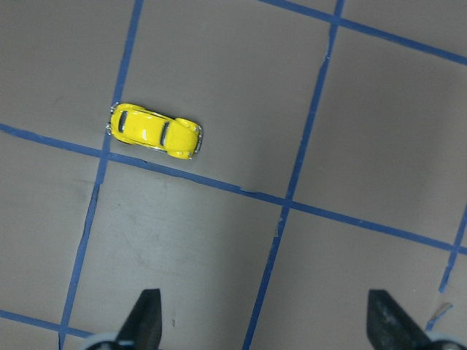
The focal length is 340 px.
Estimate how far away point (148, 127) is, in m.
0.396
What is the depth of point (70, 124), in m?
0.428
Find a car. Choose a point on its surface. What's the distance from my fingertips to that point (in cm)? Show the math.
Where the fingertips would meet: pixel (261, 297), depth ≈ 16.0 cm
Car: pixel (135, 125), depth ≈ 39.5 cm
Forward = object depth - fingertip depth = 39.5 - 16.0 = 23.5 cm
Right of the fingertips ≈ -12.9 cm
Down from the fingertips ≈ -11.7 cm
Straight-line distance = √(forward² + right² + down²) = √(23.5² + (-12.9)² + (-11.7)²) = 29.2 cm
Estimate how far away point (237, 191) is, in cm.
44.5
